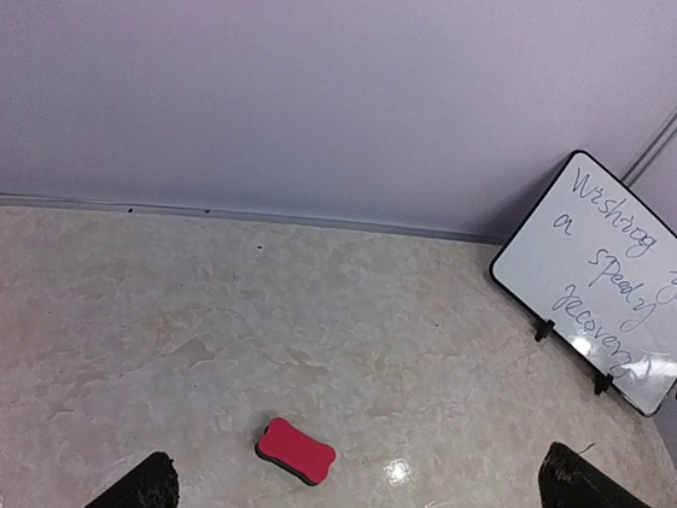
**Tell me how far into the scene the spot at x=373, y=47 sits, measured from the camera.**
Close to 17.5 inches.

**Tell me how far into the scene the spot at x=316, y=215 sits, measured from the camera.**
Close to 24.7 inches.

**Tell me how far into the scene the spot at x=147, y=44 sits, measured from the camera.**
Close to 14.6 inches.

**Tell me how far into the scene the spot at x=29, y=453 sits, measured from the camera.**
Close to 10.5 inches.

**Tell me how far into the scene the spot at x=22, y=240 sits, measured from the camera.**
Close to 15.4 inches.

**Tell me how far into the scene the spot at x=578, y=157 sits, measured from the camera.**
Close to 25.8 inches.

